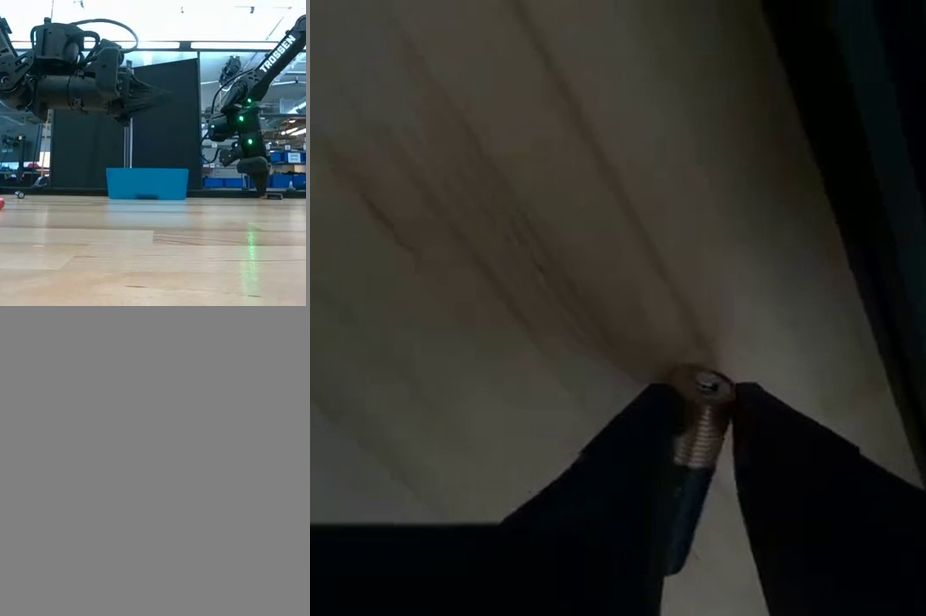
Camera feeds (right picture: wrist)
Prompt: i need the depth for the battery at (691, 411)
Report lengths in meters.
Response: 0.114 m.

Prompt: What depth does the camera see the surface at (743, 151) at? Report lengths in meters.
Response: 0.101 m.

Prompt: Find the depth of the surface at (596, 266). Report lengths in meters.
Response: 0.106 m.

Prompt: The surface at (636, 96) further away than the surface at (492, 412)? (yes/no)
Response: No.

